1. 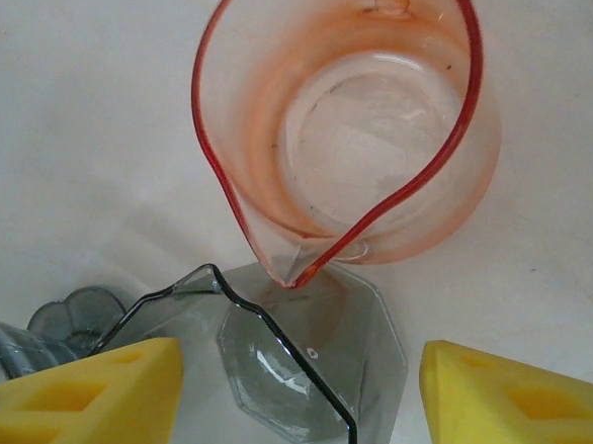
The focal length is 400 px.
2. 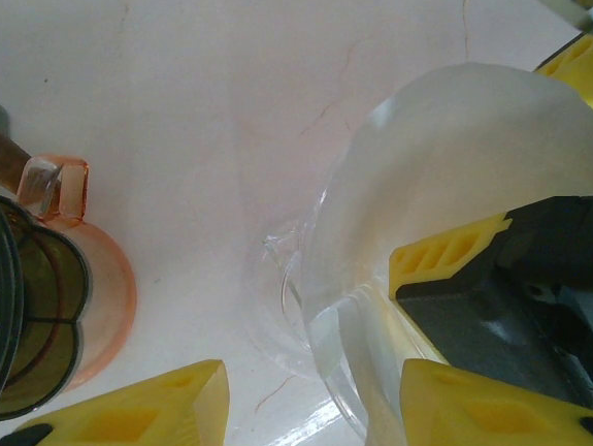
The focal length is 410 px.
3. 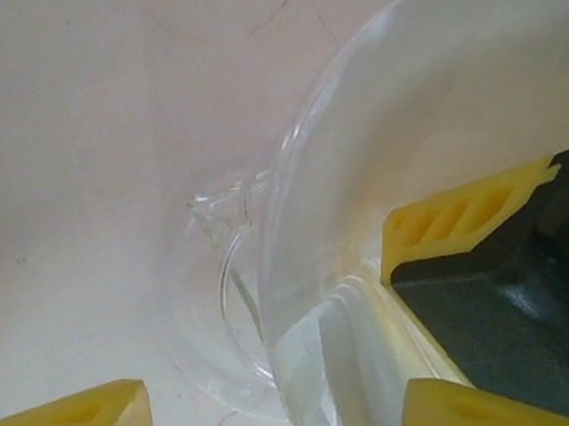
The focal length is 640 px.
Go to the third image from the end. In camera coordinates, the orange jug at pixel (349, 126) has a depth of 18.3 cm.
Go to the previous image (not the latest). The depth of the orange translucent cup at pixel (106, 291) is 24.7 cm.
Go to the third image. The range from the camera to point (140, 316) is 26.8 cm.
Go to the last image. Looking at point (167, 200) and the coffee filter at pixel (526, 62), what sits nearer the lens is the coffee filter at pixel (526, 62).
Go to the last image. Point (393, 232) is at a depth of 14.2 cm.
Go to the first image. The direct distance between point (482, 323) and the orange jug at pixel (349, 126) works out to 10.3 cm.
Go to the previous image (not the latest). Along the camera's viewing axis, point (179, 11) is 29.4 cm out.
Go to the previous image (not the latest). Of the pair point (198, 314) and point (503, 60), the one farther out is point (503, 60).
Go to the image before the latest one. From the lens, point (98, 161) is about 26.6 cm away.
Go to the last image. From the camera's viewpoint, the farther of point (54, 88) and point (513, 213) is point (54, 88).
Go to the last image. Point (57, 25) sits 27.1 cm from the camera.
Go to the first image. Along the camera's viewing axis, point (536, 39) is 16.1 cm out.
